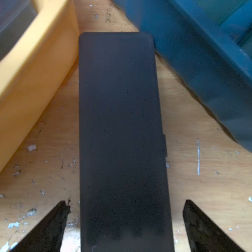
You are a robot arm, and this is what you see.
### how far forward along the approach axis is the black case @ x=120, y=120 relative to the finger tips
Approximately 41 mm.

